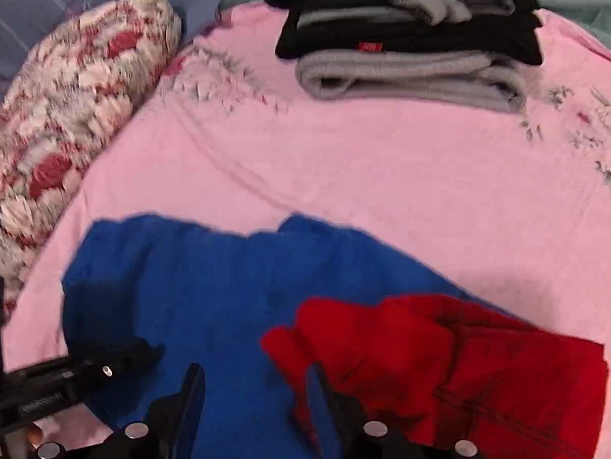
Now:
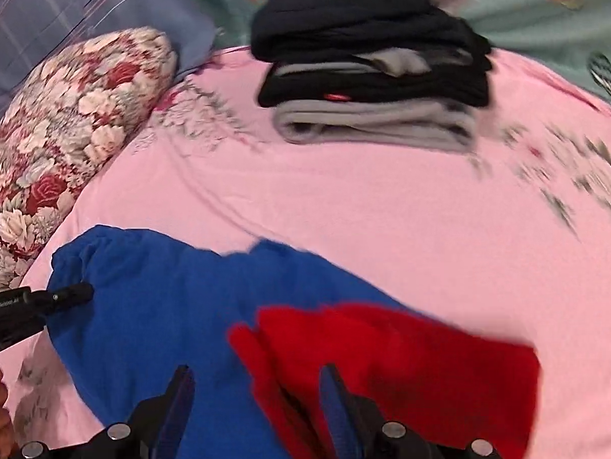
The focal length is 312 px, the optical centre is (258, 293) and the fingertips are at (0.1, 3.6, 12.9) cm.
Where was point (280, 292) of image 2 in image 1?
[319, 279]
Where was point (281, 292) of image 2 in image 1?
[321, 280]
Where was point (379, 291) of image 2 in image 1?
[434, 274]
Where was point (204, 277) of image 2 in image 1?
[229, 265]
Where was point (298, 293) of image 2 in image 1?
[342, 280]
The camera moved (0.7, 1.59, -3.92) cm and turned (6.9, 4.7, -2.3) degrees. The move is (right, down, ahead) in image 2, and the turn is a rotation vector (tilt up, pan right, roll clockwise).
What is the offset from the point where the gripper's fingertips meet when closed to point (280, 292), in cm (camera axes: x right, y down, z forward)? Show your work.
Match in image 1: (319, 279)
Lens distortion: small
With the camera's turn undone = (319, 279) rotated by (-6.9, -4.7, 2.3) degrees = (293, 319)
Disparity in y = 319 - 292 = 27 px
Pixels from centre = 319 - 293 = 26 px
Depth = (focal length · move down - pixels from centre · move ahead) / disparity = (312 · 1.59 - 26 · (-3.92)) / 27 = (496.08 - (-101.92)) / 27 = 598 / 27 = 22.1 cm
Right of the camera = (x - centre x) · depth / focal length = (280 - 258) · 22.1 / 312 = 1.6 cm
Down from the camera = (y - centre y) · depth / focal length = (292 - 293) · 22.1 / 312 = -0.1 cm
From the fingertips = (right, down, depth) - fingertips = (1.6, -0.1, 22.1) - (0.1, 3.6, 12.9) = (1.5, -3.7, 9.2) cm
Between the fingers? no
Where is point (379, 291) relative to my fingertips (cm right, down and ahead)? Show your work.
Match in image 1: (434, 274)
Lens distortion: large, but it mostly cancels out here
With the camera's turn undone = (434, 274) rotated by (-6.9, -4.7, 2.3) degrees = (402, 318)
Disparity in y = 318 - 291 = 27 px
Pixels from centre = 318 - 293 = 25 px
Depth = (focal length · move down - pixels from centre · move ahead) / disparity = (312 · 1.59 - 25 · (-3.92)) / 27 = (496.08 - (-98)) / 27 = 594.08 / 27 = 22.0 cm
Right of the camera ≈ 9.0 cm
Down from the camera ≈ -0.1 cm
From the fingertips = (right, down, depth) - fingertips = (9.0, -0.1, 22.0) - (0.1, 3.6, 12.9) = (8.9, -3.7, 9.1) cm
Between the fingers? no
